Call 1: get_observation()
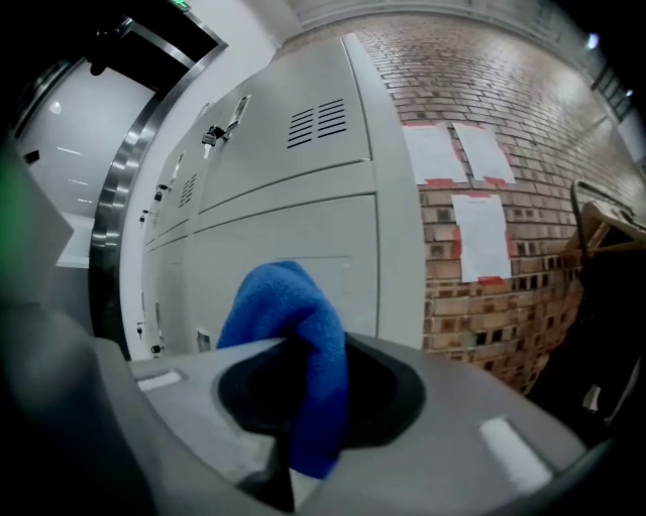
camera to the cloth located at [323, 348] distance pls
0.079 m.
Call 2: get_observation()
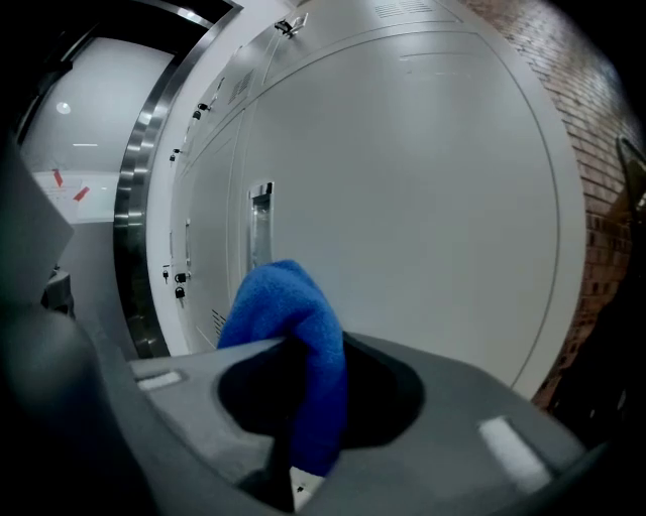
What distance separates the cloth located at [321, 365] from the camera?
0.078 m.
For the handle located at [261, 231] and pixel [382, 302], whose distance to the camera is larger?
The handle located at [261, 231].
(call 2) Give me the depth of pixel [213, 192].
0.198 m.
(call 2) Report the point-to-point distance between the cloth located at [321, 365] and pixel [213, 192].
0.265 m.
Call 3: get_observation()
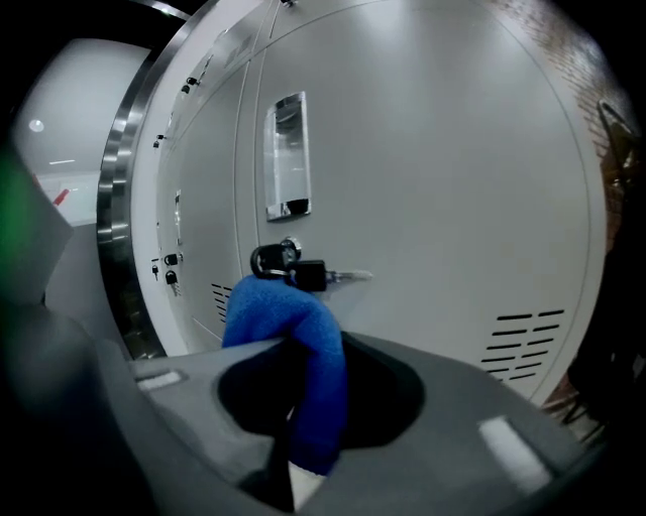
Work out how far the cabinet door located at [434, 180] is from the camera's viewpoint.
0.066 m.
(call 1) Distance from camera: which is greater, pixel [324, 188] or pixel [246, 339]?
Pixel [324, 188].
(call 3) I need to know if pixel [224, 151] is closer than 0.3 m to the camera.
Yes.
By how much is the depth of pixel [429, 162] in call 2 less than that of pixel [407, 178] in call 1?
0.030 m.
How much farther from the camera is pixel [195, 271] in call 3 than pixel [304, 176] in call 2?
0.104 m.
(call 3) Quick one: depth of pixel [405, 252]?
0.079 m.
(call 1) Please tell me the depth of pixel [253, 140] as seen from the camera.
0.171 m.
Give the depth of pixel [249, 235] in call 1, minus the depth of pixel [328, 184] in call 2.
0.047 m.
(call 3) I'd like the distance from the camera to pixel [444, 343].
0.074 m.
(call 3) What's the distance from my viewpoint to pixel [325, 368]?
0.077 m.
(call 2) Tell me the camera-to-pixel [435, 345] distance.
0.072 m.
